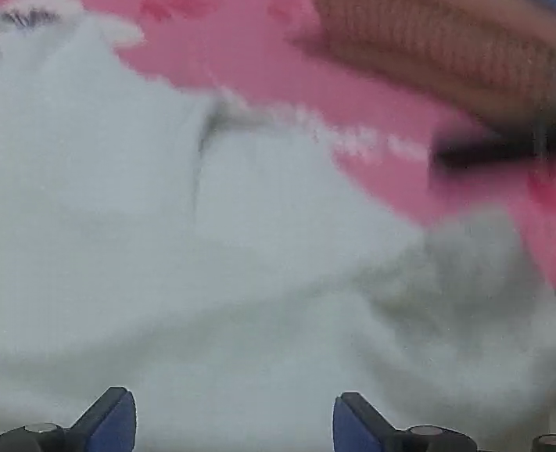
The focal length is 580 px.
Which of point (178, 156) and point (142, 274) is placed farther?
point (178, 156)

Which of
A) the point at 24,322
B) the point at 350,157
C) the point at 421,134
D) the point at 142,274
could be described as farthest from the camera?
the point at 421,134

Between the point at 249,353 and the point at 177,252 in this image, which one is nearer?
the point at 249,353

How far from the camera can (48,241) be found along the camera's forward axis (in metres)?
0.231

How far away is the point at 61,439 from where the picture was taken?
3.64 inches

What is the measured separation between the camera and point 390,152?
381 millimetres

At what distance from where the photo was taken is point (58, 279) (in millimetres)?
213

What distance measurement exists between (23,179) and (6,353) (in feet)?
0.379

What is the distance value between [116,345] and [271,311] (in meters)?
0.057

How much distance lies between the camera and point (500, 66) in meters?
0.506

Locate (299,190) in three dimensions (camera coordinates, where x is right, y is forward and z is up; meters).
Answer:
(0.012, 0.308, 0.019)

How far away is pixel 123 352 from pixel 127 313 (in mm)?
20

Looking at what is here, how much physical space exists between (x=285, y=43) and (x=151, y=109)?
10.34 inches

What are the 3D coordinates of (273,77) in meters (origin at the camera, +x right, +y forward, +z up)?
(-0.003, 0.464, 0.120)

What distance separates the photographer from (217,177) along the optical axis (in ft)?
0.989

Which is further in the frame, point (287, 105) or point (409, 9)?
point (409, 9)

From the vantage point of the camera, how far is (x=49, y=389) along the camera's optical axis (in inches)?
6.69

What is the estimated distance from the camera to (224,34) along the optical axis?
548 millimetres

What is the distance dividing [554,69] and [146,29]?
0.385 m

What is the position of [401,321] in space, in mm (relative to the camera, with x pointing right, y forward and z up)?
(44, 201, -33)

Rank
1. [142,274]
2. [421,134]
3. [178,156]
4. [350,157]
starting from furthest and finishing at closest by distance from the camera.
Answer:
[421,134] > [350,157] > [178,156] > [142,274]

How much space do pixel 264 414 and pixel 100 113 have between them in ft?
0.723

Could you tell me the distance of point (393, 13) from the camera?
53.2 centimetres
